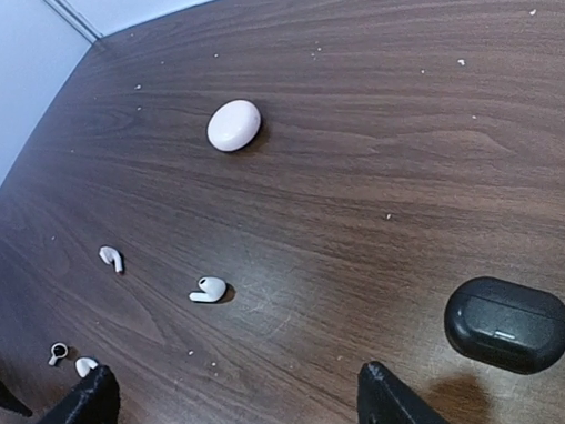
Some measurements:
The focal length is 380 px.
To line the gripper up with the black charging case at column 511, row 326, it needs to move 12 cm to the right.
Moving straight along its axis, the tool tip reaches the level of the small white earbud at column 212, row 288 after 14 cm.
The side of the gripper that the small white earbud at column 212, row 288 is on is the left.
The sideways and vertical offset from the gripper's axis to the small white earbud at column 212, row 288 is 2 cm to the left and 8 cm down.
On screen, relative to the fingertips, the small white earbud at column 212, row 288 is higher.
